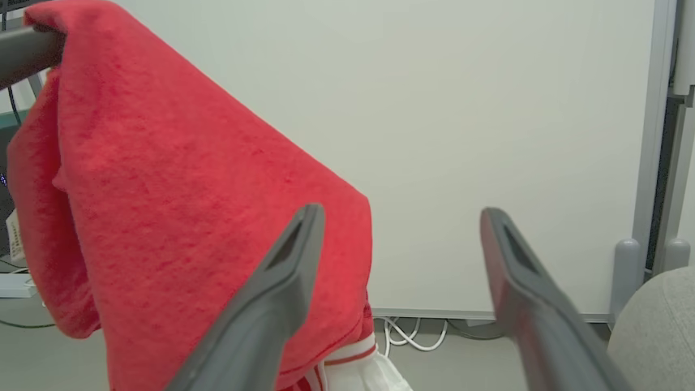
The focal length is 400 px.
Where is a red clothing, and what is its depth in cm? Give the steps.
Position in the image: (161, 185)
Edges: (24, 242), (319, 162)
Span in the image = sqrt((319 - 24)^2 + (242 - 162)^2) = 306 px
Actual span: about 11.8 cm
Depth = focal length * actual span / span in the image = 400 * 11.8 / 306 = 15.4 cm
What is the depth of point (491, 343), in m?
0.826
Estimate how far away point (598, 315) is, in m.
0.757
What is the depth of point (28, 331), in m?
1.024
